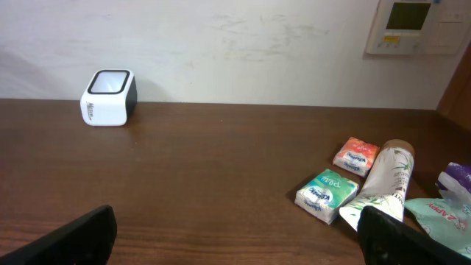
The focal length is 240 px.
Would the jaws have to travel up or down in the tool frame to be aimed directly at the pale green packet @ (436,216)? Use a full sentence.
For pointing at the pale green packet @ (436,216), the required vertical shift in gripper coordinates is down.
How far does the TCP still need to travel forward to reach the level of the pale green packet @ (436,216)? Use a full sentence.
For the fingertips to be even with the pale green packet @ (436,216), the arm must advance 0.145 m.
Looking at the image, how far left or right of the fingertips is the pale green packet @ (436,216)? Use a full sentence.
I need to move sideways to line up with the pale green packet @ (436,216), and the move is 0.241 m right.
